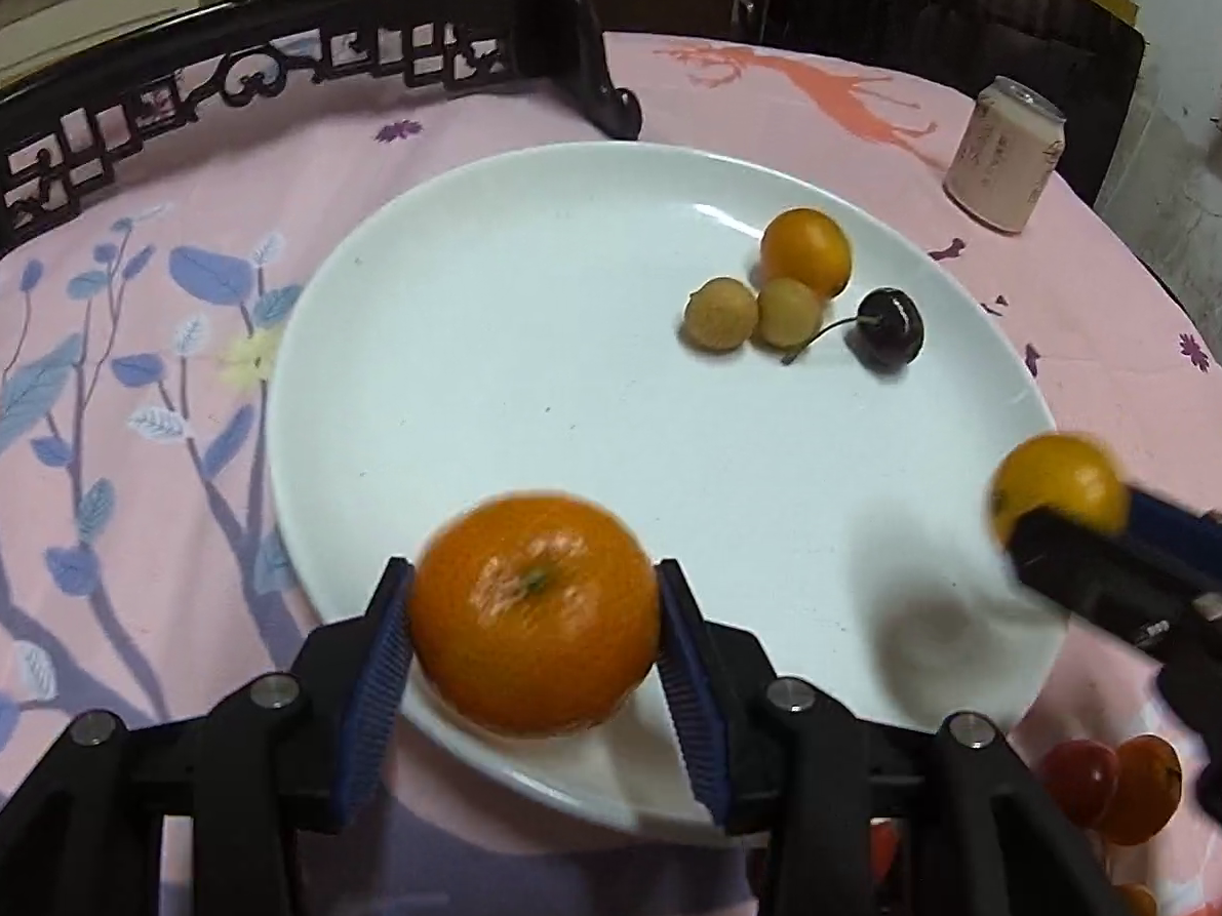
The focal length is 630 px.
Of the dark cherry and the orange mandarin, the narrower object in reality is the dark cherry.
Left/right direction to push the orange mandarin to the black carved stand located at [264, 71]: left.
To reach the black carved stand located at [264, 71], the white oval plate located at [489, 399] would have to move horizontally in the image, toward the left.
